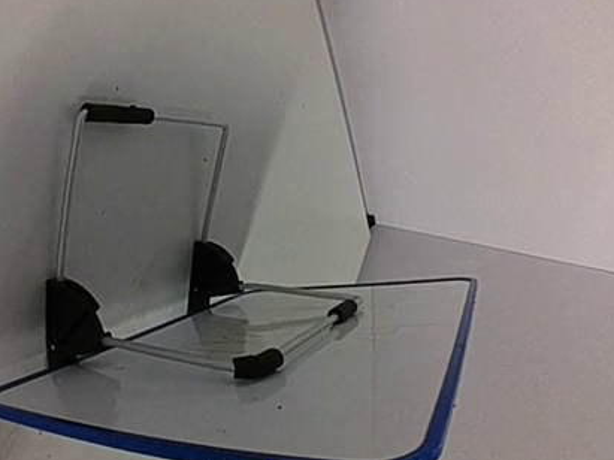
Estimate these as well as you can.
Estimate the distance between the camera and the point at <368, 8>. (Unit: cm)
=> 60.4 cm
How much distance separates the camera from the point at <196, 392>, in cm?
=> 20.7 cm
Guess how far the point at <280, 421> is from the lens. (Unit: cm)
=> 17.2 cm
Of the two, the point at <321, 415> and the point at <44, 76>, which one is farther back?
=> the point at <44, 76>
